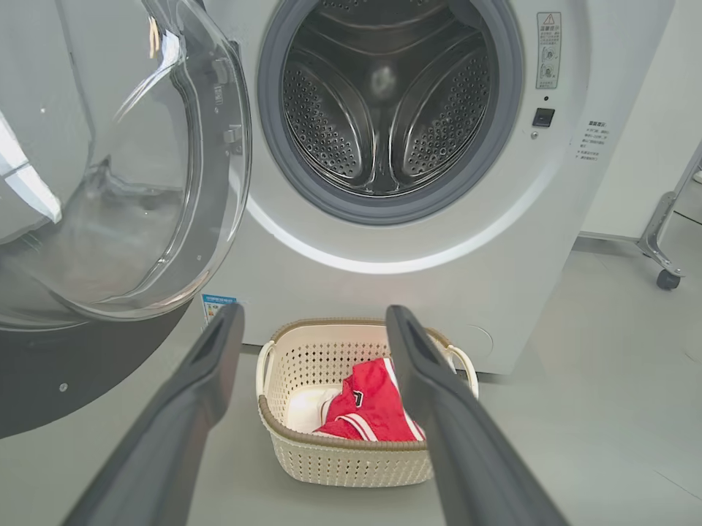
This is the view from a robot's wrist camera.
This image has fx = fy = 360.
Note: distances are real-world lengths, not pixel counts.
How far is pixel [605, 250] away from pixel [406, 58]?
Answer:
928 mm
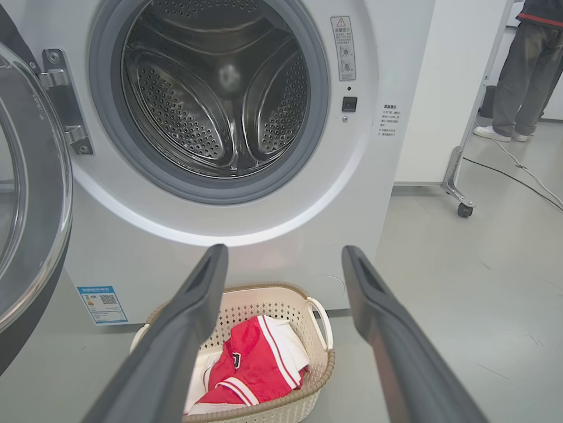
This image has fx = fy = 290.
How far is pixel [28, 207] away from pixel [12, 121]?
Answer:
85 mm
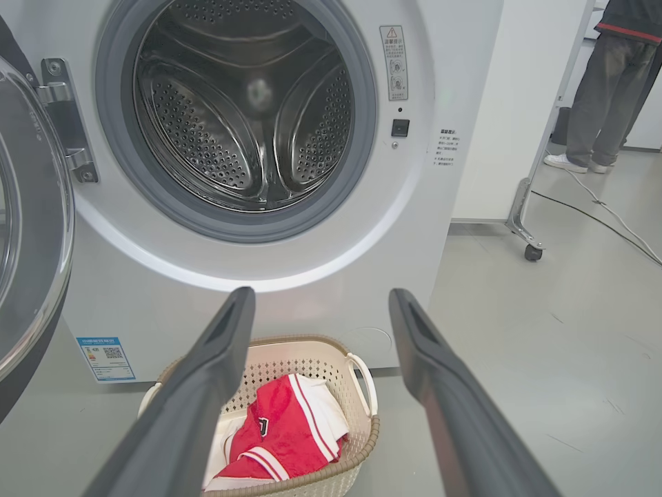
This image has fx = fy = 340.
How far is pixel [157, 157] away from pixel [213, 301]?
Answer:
212 mm
